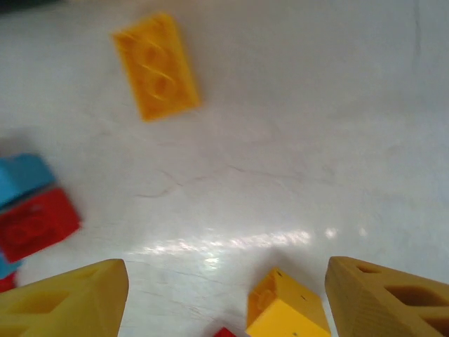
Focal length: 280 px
If the blue brick located at [25, 173] were pushed directly away from the yellow brick located at [283, 308], would it move to the right or left in the image? left
Which side edge of the image is the blue brick located at [25, 173] close to, right or left? left
